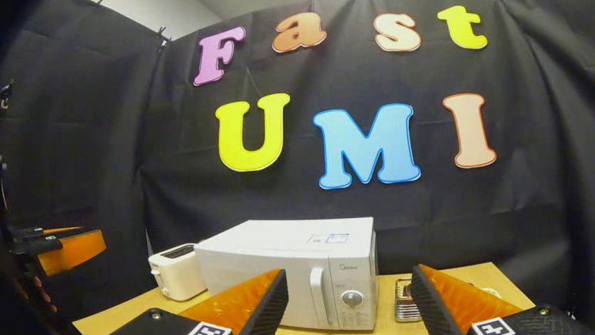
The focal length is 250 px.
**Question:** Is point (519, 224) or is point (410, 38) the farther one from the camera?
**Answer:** point (410, 38)

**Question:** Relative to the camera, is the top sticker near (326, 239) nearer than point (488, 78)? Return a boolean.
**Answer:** true

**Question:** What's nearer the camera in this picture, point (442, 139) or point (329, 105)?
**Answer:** point (442, 139)

